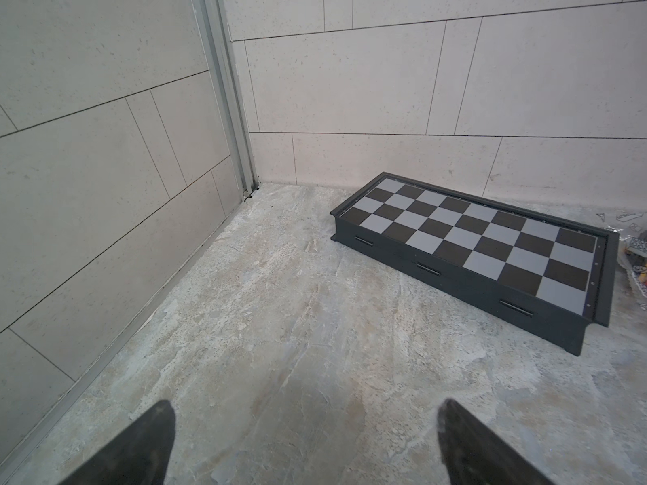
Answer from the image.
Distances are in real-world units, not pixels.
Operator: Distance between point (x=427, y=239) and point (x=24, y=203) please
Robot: around 37.2 cm
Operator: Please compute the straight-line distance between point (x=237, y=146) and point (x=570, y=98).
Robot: around 46.8 cm
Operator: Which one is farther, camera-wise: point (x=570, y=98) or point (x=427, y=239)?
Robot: point (x=570, y=98)
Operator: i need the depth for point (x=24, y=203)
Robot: around 21.9 cm
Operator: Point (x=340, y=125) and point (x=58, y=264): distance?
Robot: around 39.3 cm
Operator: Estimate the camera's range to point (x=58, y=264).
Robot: around 24.5 cm
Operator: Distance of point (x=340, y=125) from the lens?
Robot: around 44.2 cm
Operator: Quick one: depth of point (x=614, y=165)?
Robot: around 38.2 cm
